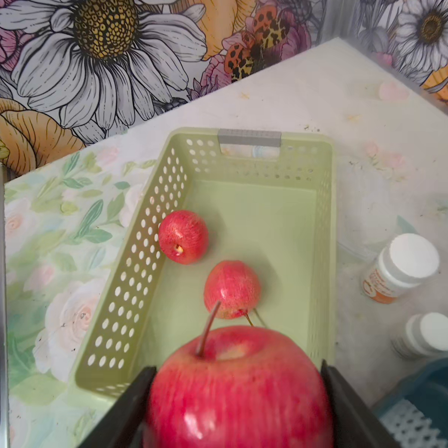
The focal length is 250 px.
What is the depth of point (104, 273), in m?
0.341
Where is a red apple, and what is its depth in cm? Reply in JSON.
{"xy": [183, 235], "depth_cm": 28.7}
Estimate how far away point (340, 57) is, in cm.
49.7
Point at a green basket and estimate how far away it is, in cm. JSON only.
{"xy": [255, 179], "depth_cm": 36.5}
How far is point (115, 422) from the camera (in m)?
0.061
